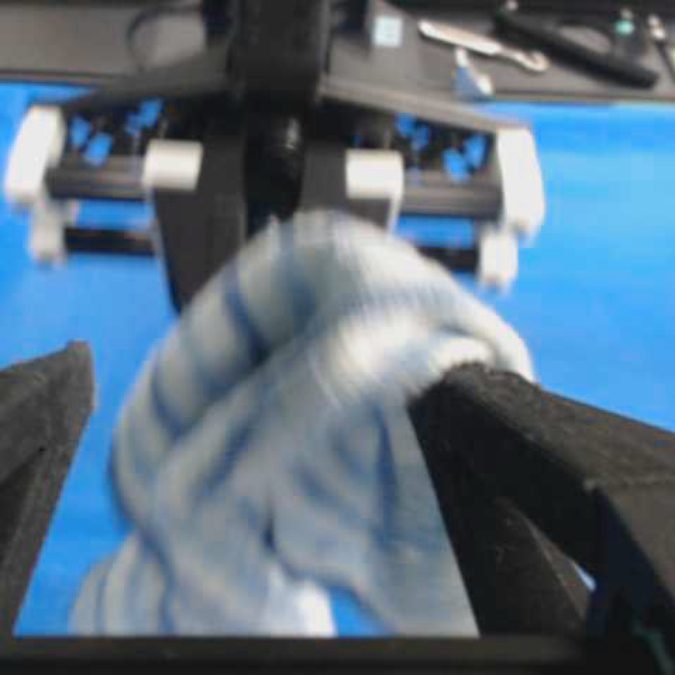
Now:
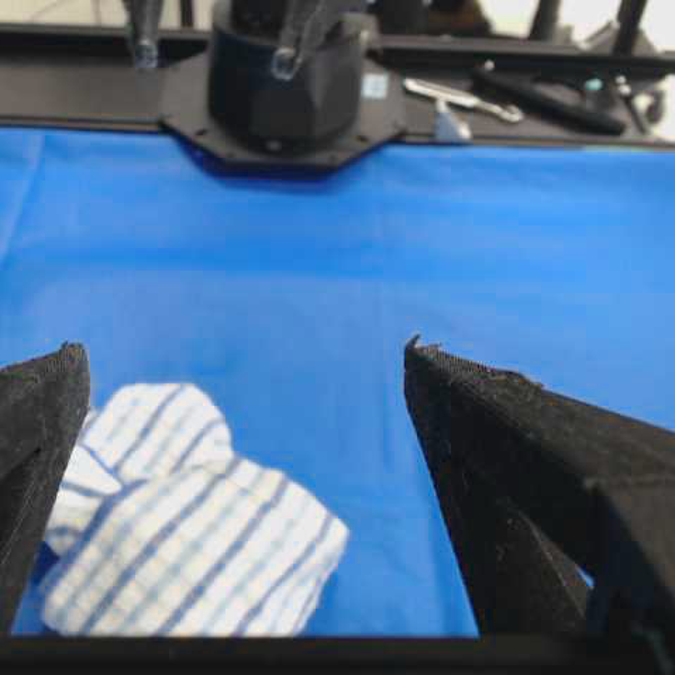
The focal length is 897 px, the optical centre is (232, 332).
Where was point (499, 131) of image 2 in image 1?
[523, 84]
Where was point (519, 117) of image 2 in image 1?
[543, 66]
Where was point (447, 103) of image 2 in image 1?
[466, 51]
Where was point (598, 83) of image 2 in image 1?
[629, 26]
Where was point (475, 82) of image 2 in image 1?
[497, 25]
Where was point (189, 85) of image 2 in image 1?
[185, 32]
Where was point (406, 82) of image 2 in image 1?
[422, 26]
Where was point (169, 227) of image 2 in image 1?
hidden
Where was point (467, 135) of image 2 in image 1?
[488, 90]
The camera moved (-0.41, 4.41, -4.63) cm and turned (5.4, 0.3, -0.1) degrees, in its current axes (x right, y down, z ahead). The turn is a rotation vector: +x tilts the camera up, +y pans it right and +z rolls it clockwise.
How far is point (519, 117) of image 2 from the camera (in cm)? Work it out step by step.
Match in image 1: (543, 66)
Lens distortion: small
With the camera's turn undone = (543, 66) rotated by (-5.4, -0.3, 0.1) degrees = (531, 157)
Shift in y = 157 − 117 = 40 px
Pixels from centre = 157 − 332 = -175 px
Depth = (focal length × move down − pixels from centre × move ahead) ÷ shift = (897 × 4.41 − (-175) × (-4.63)) ÷ 40 = (3955.77 − 810.25) ÷ 40 = 3145.52 ÷ 40 = 78.6 cm
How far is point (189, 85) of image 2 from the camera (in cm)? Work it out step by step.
Match in image 1: (185, 32)
Lens distortion: small
With the camera's turn undone = (185, 32) rotated by (-5.4, -0.3, 0.1) degrees = (182, 123)
Shift in y = 123 − 85 = 38 px
Pixels from centre = 123 − 332 = -209 px
Depth = (focal length × move down − pixels from centre × move ahead) ÷ shift = (897 × 4.41 − (-209) × (-4.63)) ÷ 38 = (3955.77 − 967.67) ÷ 38 = 2988.1 ÷ 38 = 78.6 cm
